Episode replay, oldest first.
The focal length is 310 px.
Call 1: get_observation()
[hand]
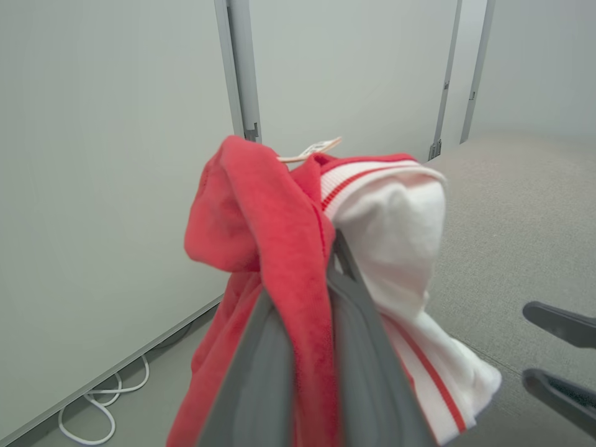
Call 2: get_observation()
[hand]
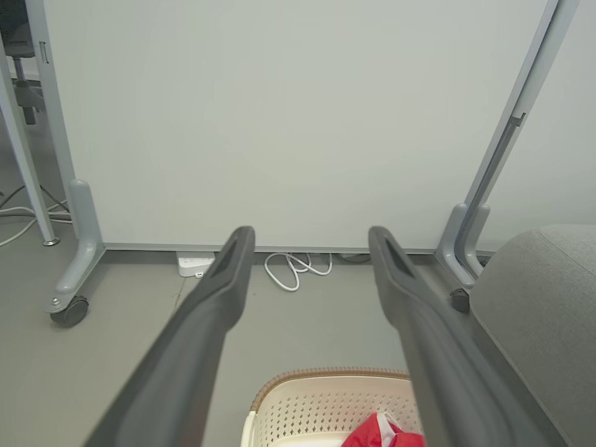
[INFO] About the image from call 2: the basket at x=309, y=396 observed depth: 47 cm
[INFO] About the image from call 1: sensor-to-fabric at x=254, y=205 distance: 8 cm
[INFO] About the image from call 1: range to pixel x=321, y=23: 74 cm
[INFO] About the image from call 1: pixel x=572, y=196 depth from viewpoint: 58 cm
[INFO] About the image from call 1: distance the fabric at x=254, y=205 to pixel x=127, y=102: 57 cm
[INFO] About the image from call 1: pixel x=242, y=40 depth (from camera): 63 cm
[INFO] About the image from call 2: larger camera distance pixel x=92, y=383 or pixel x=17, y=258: pixel x=17, y=258
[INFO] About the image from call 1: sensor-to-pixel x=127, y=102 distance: 53 cm
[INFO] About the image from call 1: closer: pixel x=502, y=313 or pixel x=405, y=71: pixel x=502, y=313
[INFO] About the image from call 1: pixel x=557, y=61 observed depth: 98 cm
